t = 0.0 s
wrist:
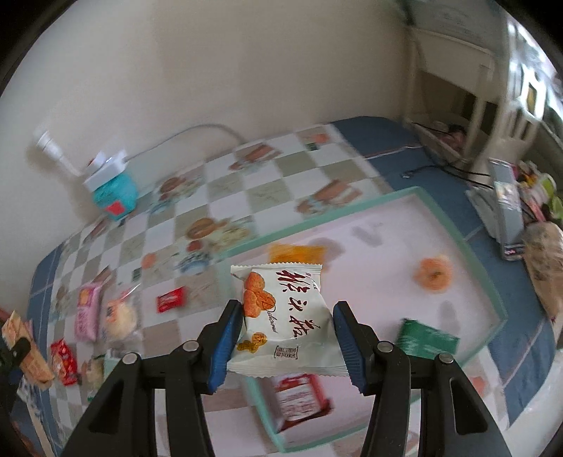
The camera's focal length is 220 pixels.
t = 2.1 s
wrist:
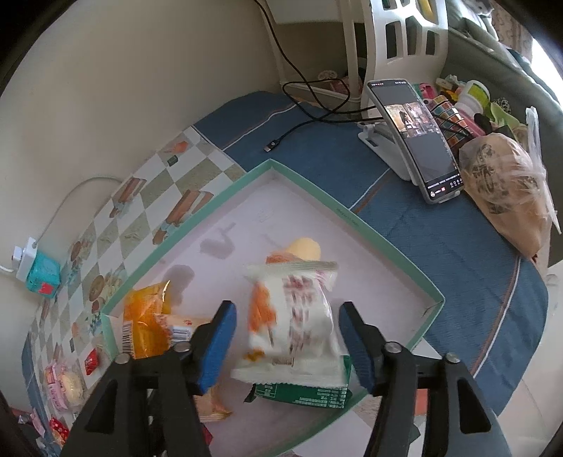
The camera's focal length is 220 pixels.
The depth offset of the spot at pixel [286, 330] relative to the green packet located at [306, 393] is -0.028 metres.
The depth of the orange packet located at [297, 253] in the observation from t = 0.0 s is 0.223 metres.
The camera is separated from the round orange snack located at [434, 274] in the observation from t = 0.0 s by 0.200 metres.
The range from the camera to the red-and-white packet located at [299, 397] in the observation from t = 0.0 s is 0.158 metres.
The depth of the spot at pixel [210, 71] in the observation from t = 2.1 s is 0.322 metres.
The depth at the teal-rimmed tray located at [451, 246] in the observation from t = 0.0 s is 0.233 metres.
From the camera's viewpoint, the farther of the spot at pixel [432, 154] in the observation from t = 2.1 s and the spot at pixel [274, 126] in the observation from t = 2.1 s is the spot at pixel [274, 126] in the observation from t = 2.1 s.
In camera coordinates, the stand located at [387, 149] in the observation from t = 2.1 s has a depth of 0.243 metres.
